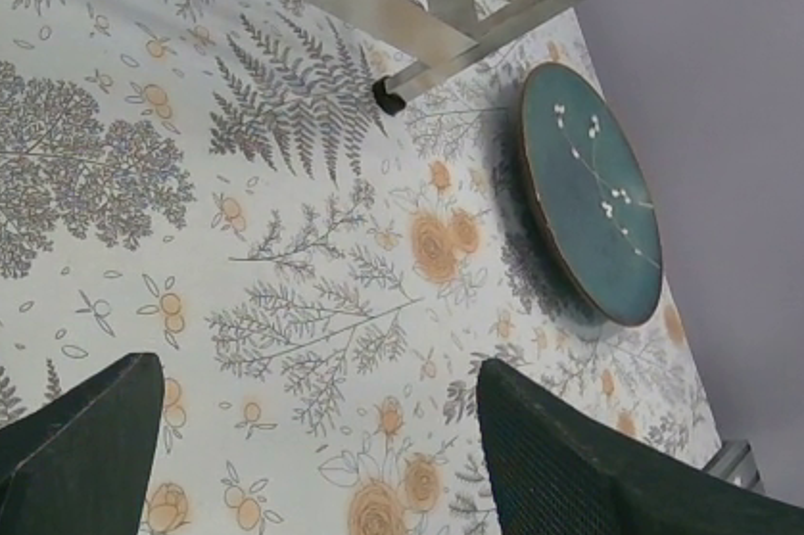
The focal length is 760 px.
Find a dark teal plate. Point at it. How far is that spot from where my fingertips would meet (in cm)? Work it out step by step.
Where the fingertips would meet: pixel (313, 374), depth ~ 14.9 cm
Dark teal plate: pixel (590, 194), depth ~ 61.0 cm
Ahead = object depth - fingertip depth = 61.0 - 14.9 = 46.1 cm
Right of the fingertips ~ 22.0 cm
Down from the fingertips ~ -9.0 cm
Total distance = sqrt(ahead**2 + right**2 + down**2) = sqrt(46.1**2 + 22.0**2 + (-9.0)**2) = 51.9 cm
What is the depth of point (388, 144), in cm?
45.0
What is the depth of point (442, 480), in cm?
40.0
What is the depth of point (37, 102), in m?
0.290
